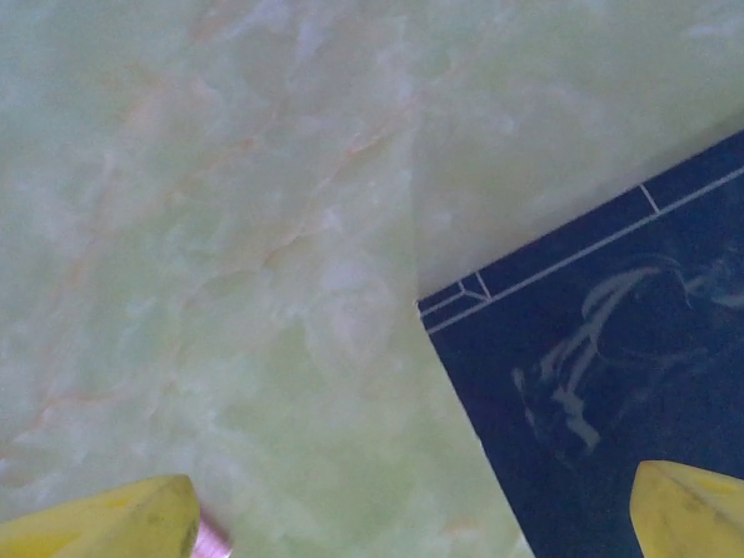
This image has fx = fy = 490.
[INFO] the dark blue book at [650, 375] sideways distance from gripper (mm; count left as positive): -62
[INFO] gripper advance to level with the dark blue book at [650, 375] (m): 0.037
